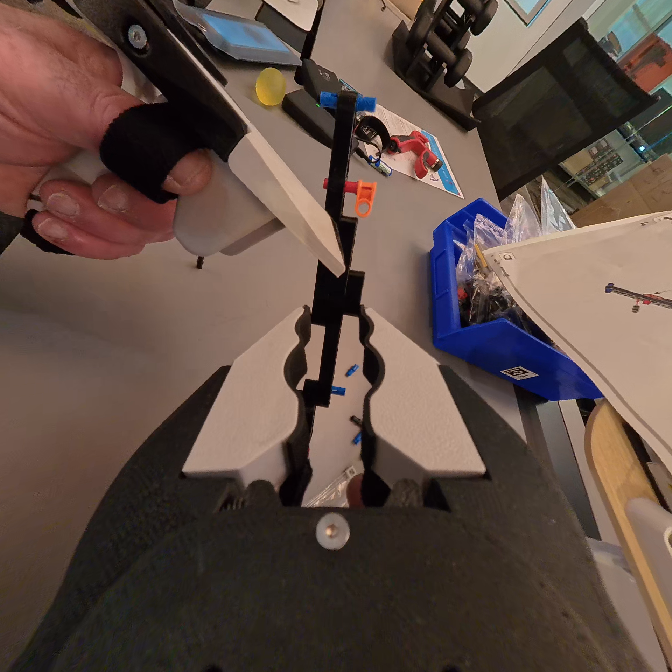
Are the camera and the spot at column 561, row 181 separated by more than 68 inches? Reply YES or NO.
YES

Answer this for the image: the spot at column 643, row 488 closer to the camera than the spot at column 245, row 33? Reply YES or NO.
YES

What's nearer the camera in this picture, the spot at column 435, row 188 or the spot at column 452, row 120?
the spot at column 435, row 188

Please tell me whether the spot at column 503, row 39 or the spot at column 606, row 426 is farther from the camera.
the spot at column 503, row 39

What's the distance between the spot at column 245, row 33 and the spot at column 606, row 426?
26.7 inches

